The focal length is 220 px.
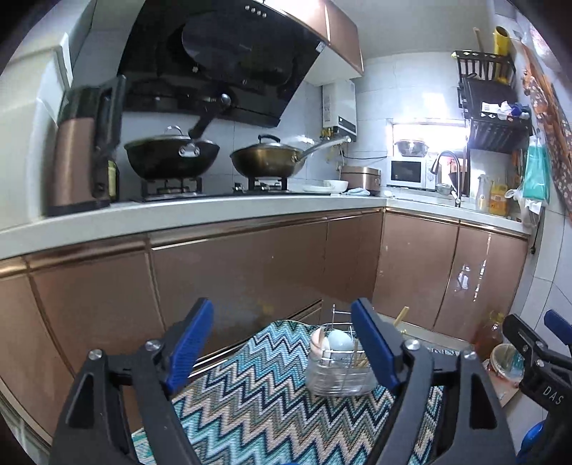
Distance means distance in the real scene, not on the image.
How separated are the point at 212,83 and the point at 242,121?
301mm

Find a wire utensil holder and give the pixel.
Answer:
(337,372)

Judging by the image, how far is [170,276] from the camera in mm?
384

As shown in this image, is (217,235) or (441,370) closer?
(441,370)

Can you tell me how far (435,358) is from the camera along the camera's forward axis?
67mm

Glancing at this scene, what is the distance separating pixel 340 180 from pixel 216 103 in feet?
4.570

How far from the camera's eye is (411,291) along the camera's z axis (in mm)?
1092

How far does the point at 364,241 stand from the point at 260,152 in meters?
0.627

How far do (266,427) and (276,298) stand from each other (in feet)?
1.250

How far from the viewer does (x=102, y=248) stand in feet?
0.912

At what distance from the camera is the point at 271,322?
62.8 centimetres

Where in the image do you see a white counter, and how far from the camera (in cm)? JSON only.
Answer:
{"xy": [178, 215], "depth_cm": 37.3}

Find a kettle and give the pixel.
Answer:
[82,150]

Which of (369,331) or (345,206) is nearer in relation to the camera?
(369,331)

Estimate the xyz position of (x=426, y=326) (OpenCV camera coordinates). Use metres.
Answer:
(0.855, 0.512, 1.029)

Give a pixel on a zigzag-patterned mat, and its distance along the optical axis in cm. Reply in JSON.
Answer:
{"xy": [250, 404], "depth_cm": 31.5}

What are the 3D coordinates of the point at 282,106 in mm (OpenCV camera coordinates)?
(0, -731, 1041)

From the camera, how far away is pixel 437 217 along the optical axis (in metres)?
0.937

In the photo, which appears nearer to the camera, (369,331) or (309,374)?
(369,331)

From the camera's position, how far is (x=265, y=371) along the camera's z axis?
1.329 feet

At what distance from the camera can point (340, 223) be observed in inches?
31.71
